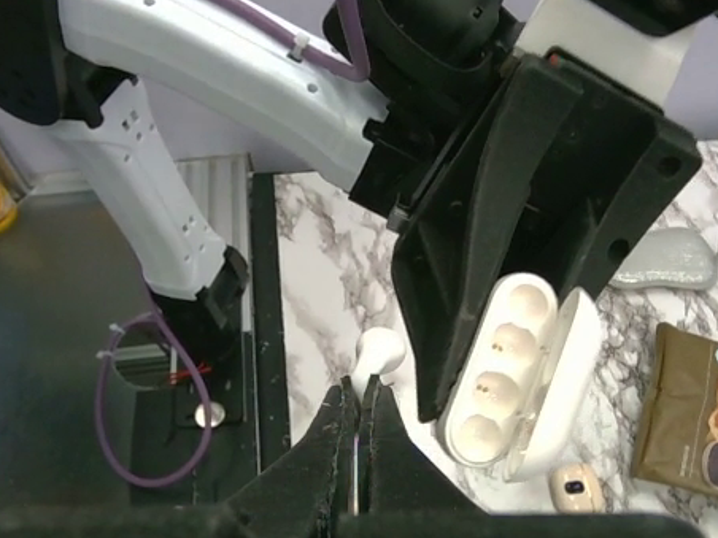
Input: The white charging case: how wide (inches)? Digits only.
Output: 1.5
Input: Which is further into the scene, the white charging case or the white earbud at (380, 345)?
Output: white charging case
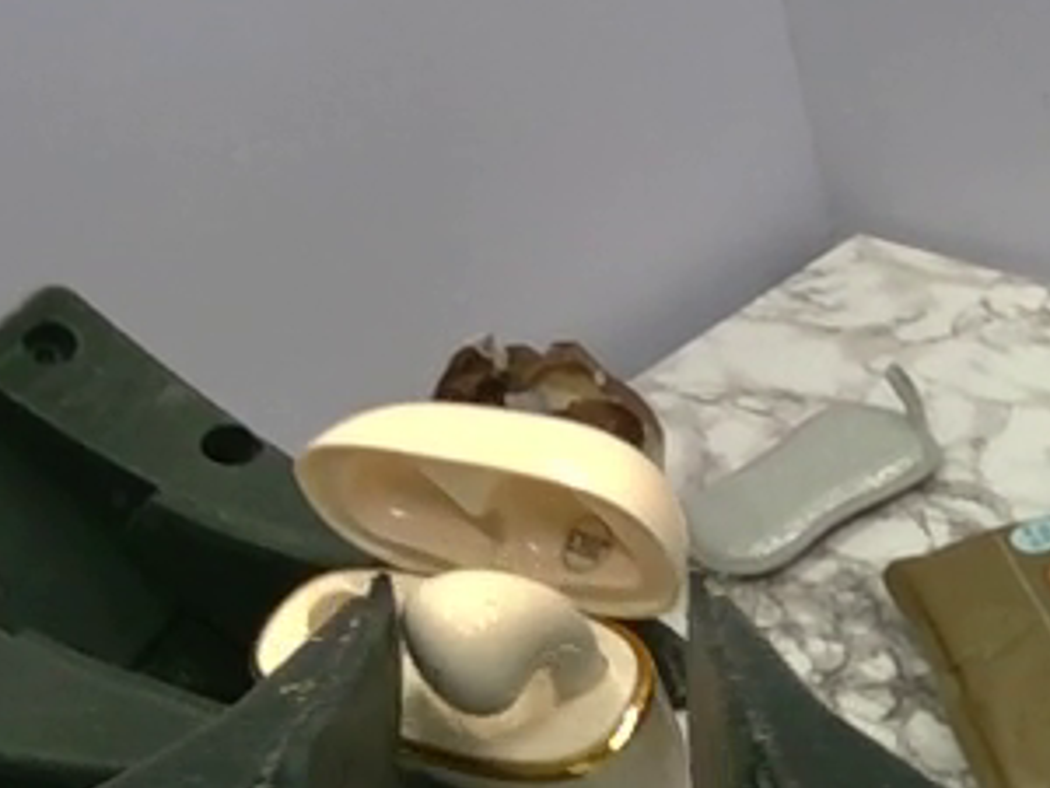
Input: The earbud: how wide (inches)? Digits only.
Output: 0.7
